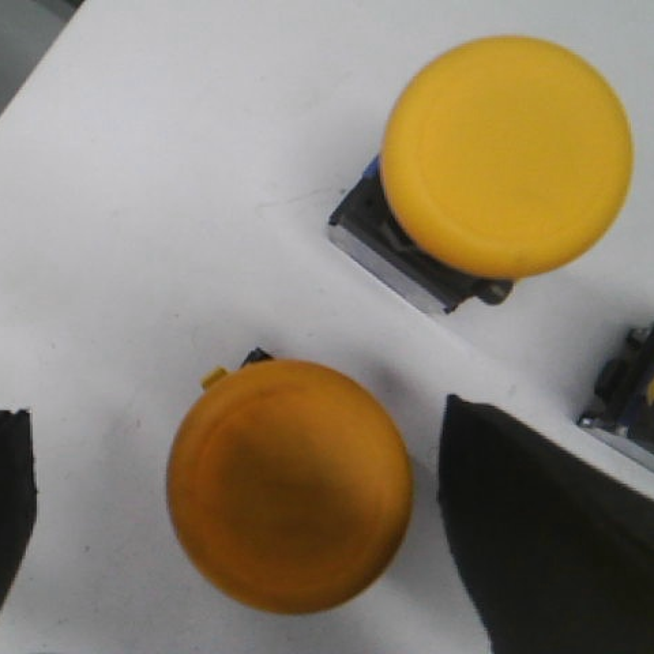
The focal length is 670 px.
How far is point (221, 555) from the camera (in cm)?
10.4
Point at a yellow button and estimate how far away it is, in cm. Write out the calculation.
Location: (507, 150)
Endpoints: (419, 245), (594, 69)
Size in pixels = √((594 − 419)² + (245 − 69)²) = 248 px
True size ≈ 3.8 cm
Distance = focal length × true size / size in pixels = 670 × 3.8 / 248 = 10.3 cm
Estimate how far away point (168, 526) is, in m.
0.18
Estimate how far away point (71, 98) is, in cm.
19.1
